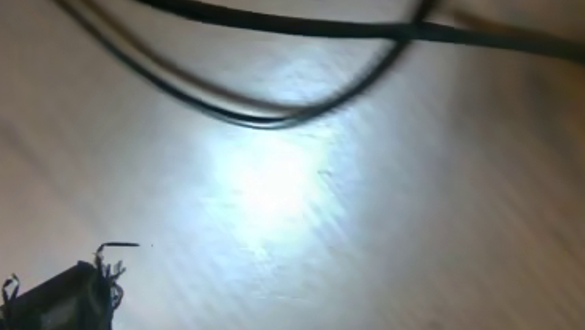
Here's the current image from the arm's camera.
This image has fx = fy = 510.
| farther item, point (584, 11) vs point (190, 220) | point (190, 220) |
| camera range to point (278, 313) | 9in |
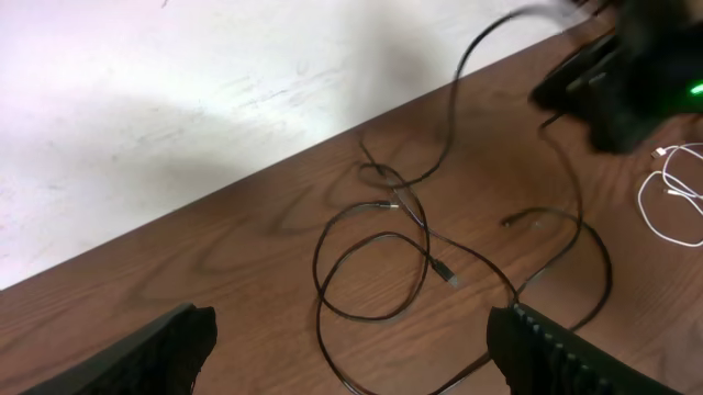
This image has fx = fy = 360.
| farther item, point (138, 83) vs point (540, 56) | point (540, 56) |
| camera range to point (62, 362) | 17in |
